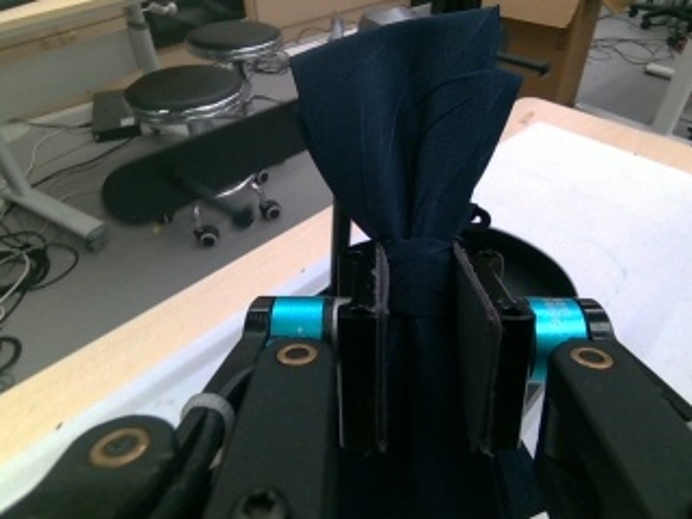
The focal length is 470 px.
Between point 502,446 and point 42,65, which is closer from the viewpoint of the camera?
point 502,446

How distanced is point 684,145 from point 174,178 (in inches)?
25.66

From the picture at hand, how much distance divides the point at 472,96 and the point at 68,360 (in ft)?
1.23

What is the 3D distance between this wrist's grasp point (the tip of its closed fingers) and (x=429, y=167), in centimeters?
3.2

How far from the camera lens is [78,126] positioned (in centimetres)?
210.1

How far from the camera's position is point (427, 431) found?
0.09 meters

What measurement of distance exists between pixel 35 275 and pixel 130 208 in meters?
1.45

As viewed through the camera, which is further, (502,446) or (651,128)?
(651,128)

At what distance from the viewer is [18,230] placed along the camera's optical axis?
152.1cm

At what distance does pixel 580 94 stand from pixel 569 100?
0.889ft

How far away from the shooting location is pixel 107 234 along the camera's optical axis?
1504 millimetres

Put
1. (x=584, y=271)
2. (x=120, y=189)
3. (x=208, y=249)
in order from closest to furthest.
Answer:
1. (x=120, y=189)
2. (x=584, y=271)
3. (x=208, y=249)

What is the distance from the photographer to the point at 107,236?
4.901 ft

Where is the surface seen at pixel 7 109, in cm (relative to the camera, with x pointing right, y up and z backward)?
(-102.9, 45.8, -147.5)

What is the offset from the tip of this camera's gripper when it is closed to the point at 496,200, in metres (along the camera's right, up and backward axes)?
(0.138, 0.068, -0.359)

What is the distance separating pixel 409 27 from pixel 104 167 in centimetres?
198.8

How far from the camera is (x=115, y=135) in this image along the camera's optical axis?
6.539ft

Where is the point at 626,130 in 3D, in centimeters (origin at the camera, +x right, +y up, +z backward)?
(36.9, 17.0, -59.7)

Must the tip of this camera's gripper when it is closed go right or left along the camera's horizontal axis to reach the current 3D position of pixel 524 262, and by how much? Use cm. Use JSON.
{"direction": "right", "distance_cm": 12.9}

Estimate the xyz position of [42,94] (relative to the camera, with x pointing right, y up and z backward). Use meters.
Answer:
(-0.964, 0.526, -1.534)

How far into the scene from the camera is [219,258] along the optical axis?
1.40 meters

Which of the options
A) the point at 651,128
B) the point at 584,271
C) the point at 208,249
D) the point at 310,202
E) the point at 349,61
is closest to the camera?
the point at 349,61

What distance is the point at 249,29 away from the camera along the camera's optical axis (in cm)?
162.1

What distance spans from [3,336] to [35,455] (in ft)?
3.73

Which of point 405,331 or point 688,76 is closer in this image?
point 405,331

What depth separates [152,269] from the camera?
1.38 meters

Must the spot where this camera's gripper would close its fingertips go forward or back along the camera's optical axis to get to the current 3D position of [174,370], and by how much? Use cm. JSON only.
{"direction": "forward", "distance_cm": 21.9}
